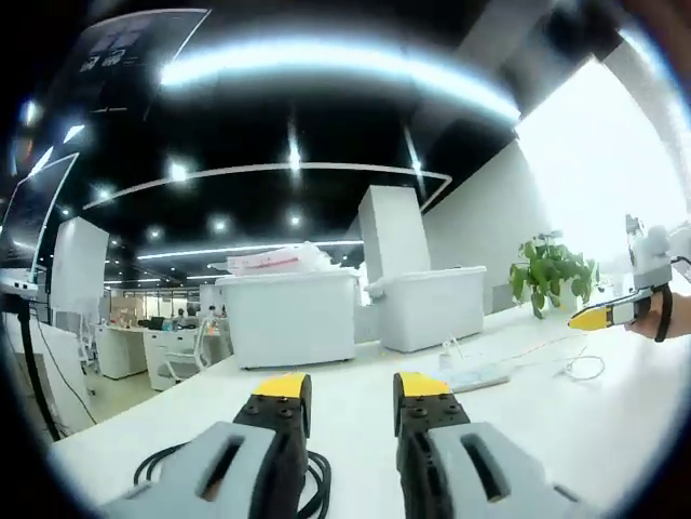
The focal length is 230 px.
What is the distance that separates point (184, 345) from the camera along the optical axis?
177.0 centimetres

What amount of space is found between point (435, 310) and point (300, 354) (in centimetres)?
42.7

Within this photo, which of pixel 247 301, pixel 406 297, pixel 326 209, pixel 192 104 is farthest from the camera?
pixel 326 209

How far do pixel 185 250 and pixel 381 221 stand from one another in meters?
4.539

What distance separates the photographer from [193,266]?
5.175m

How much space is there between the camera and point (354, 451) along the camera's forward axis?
180 millimetres

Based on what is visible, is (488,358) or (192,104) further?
(192,104)

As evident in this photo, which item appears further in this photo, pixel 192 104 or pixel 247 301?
pixel 192 104

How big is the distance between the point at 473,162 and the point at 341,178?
6.742ft

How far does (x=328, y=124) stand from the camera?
227.5 centimetres

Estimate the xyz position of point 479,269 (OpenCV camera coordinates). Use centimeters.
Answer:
(44.6, 2.3, 71.8)

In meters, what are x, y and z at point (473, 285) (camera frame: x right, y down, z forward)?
(0.413, 0.078, 0.708)

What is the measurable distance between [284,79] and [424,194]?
299.3 cm

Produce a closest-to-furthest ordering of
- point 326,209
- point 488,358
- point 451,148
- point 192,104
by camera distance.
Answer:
1. point 488,358
2. point 192,104
3. point 451,148
4. point 326,209

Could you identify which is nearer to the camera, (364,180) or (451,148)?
(451,148)

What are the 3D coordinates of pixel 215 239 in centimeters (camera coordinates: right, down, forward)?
(-310.9, -53.5, 443.1)

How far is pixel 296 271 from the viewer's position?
0.646 meters

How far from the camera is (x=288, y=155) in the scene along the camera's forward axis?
8.768ft

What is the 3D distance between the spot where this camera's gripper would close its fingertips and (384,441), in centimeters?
16.7

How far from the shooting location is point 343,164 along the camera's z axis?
276.9 cm

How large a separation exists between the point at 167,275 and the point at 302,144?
5016 millimetres

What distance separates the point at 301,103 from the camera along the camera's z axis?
1.918 metres

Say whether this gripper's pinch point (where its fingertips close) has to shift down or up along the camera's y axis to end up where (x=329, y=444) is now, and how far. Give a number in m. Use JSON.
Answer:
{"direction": "down", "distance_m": 0.154}

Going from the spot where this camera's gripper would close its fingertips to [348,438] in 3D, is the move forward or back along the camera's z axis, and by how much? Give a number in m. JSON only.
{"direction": "forward", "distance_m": 0.086}

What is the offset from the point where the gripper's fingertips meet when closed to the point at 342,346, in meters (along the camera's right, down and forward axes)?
(-0.029, 0.193, 0.514)

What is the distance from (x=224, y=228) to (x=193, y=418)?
15.408 ft

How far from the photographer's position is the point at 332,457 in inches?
6.67
